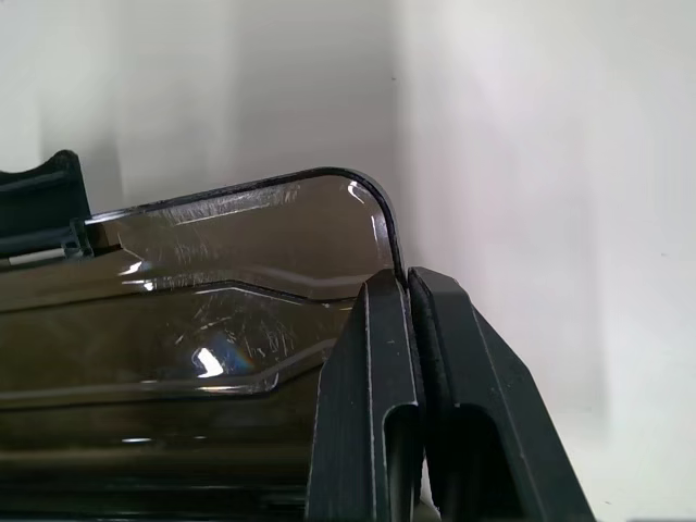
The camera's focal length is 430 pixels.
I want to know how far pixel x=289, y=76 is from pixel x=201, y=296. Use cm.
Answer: ~7.3 cm
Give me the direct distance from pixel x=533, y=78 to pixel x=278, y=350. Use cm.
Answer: ~10.1 cm
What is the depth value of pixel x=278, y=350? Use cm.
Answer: ~11.4 cm
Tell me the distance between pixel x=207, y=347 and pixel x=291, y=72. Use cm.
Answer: ~8.8 cm
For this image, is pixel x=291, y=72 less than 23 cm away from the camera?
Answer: Yes
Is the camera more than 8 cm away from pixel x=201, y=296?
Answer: Yes
